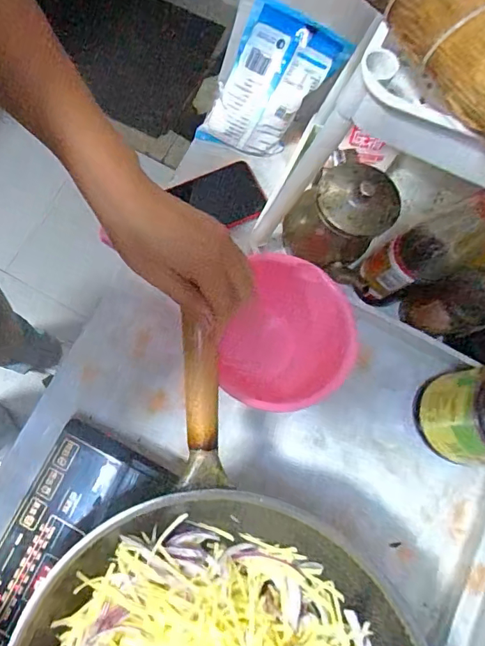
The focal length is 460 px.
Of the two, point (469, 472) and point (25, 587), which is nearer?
point (25, 587)

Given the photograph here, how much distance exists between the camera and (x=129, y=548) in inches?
15.58

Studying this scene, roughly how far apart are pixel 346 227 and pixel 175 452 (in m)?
0.300

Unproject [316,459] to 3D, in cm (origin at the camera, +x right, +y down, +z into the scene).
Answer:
(6.7, 15.3, 55.7)

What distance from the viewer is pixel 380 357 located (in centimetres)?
60.3

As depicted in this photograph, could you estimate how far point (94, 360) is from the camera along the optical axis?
51.9cm

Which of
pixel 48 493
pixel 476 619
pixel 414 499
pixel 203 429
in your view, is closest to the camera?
pixel 203 429

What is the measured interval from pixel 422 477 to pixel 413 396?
0.296 ft

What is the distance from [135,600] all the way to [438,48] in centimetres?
44.3

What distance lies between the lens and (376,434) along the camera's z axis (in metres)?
0.587

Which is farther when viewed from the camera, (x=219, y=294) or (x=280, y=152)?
(x=280, y=152)

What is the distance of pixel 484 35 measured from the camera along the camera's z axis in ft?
0.897

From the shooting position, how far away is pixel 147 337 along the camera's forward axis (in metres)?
0.535

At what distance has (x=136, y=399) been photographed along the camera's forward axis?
1.710ft

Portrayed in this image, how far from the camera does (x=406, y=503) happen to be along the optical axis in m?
0.574

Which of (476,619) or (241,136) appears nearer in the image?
(476,619)

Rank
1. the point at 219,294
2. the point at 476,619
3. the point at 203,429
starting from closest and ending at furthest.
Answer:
1. the point at 219,294
2. the point at 203,429
3. the point at 476,619

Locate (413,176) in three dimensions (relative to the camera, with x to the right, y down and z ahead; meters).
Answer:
(0.192, -0.183, 0.640)

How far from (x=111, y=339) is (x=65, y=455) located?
0.484ft

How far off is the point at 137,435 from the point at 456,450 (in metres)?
0.330

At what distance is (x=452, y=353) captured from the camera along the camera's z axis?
58.2cm

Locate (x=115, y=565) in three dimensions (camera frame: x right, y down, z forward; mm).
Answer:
(-119, 214, 394)

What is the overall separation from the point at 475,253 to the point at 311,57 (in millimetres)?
273
